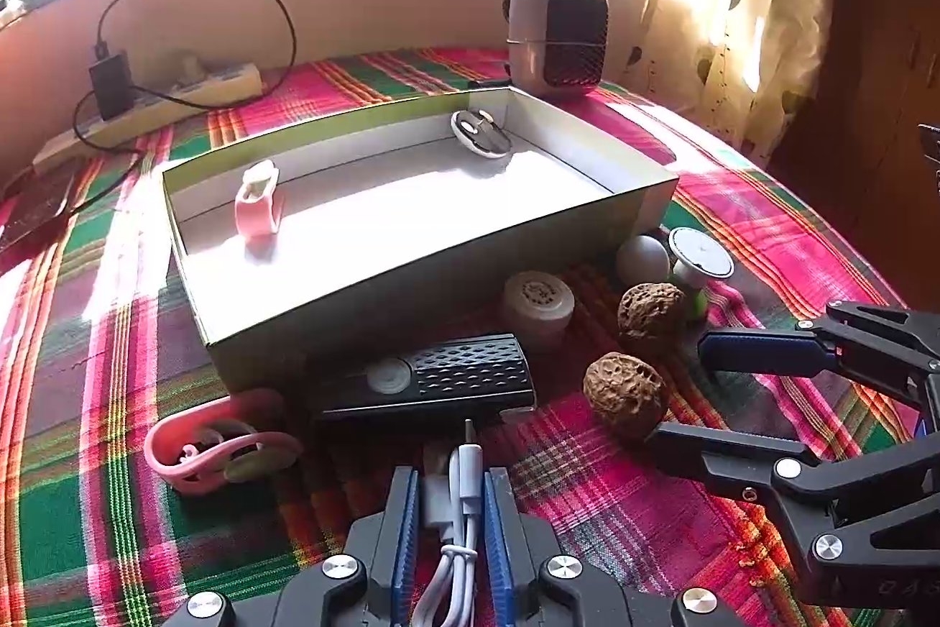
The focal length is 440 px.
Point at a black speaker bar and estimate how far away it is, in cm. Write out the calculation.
Position in the image: (435, 378)
Opposite edges: (310, 409), (527, 365)
Size in pixels = √((527 − 310)² + (409 − 365)²) = 221 px
Real size ≈ 6.6 cm
Depth = focal length × real size ÷ size in pixels = 440 × 6.6 ÷ 221 = 13.1 cm
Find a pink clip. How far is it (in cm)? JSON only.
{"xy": [259, 206], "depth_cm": 18.5}
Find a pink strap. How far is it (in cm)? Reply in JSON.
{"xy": [212, 446], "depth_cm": 12.1}
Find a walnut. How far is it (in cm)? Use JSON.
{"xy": [625, 389], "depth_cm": 13.1}
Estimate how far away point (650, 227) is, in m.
0.225
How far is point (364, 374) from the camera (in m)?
0.128
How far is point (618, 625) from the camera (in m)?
0.061
